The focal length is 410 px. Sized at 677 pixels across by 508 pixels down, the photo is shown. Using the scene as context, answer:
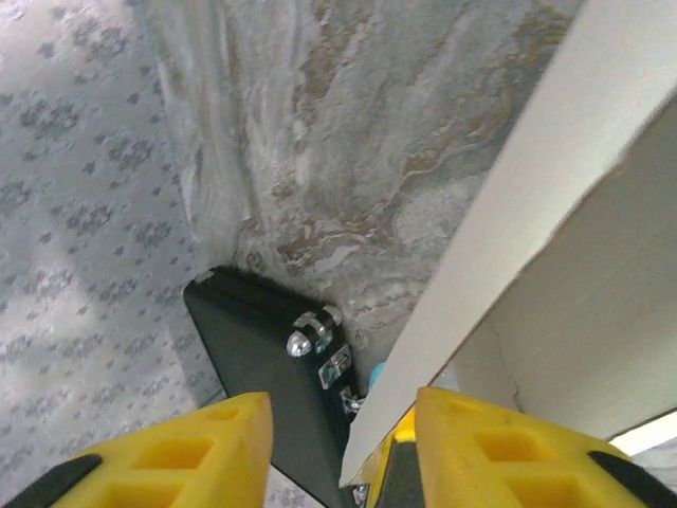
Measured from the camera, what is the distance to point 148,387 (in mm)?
674

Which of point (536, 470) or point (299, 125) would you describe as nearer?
point (536, 470)

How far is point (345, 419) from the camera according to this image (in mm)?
424

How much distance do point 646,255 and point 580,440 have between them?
0.178 metres

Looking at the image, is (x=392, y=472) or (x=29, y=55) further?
(x=29, y=55)

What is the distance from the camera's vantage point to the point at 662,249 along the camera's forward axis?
196 mm

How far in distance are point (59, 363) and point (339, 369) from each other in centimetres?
37.8

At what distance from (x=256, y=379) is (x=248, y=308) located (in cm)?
9.0

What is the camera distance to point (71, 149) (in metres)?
0.410

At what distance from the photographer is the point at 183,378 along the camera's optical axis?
0.735 meters

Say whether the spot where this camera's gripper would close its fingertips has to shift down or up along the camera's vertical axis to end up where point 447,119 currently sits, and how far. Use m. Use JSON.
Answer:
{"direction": "up", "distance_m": 0.113}

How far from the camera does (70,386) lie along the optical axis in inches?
21.67

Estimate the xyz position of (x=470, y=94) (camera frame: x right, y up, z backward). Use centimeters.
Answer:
(7.0, 8.6, -22.1)

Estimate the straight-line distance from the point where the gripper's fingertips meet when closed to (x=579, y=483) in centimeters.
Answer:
4.9

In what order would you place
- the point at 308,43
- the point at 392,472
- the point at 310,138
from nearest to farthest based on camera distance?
1. the point at 392,472
2. the point at 308,43
3. the point at 310,138

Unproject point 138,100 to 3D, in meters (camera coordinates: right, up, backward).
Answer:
(-0.215, 0.165, -0.437)

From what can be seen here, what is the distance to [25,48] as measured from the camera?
34.5 centimetres

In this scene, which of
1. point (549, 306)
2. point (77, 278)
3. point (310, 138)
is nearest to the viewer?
point (549, 306)

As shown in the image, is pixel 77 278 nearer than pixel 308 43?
No

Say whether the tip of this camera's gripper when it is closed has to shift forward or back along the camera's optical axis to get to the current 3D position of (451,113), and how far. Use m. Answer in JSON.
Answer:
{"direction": "forward", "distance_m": 0.139}

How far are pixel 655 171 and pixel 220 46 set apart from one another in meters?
0.308

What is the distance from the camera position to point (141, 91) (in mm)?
436

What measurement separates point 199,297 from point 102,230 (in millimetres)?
146

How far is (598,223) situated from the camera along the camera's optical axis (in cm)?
20.9

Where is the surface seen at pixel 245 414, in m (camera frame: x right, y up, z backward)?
(-0.018, -0.031, -0.079)

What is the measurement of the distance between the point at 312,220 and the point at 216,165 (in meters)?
0.133

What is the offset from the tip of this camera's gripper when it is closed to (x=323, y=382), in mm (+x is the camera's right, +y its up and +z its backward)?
(-17, -83, -290)
